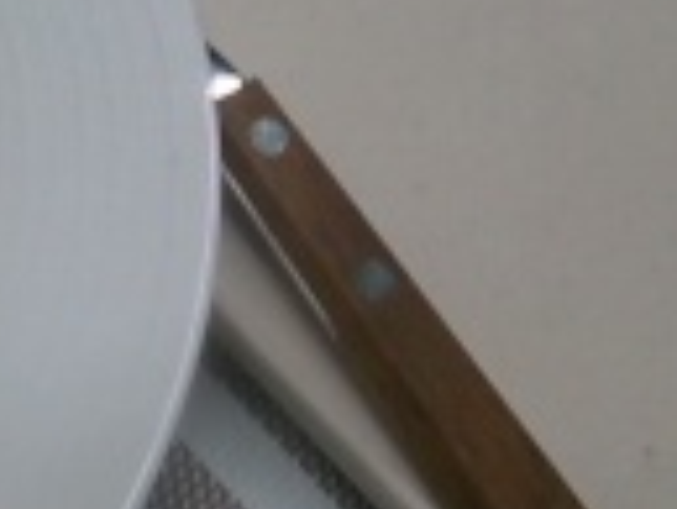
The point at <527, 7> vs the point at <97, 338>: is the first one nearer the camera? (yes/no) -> no
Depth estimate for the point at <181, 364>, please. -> 13.1 centimeters
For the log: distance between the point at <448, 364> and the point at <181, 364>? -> 5.5 centimeters
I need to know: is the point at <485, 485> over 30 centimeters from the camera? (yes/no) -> no
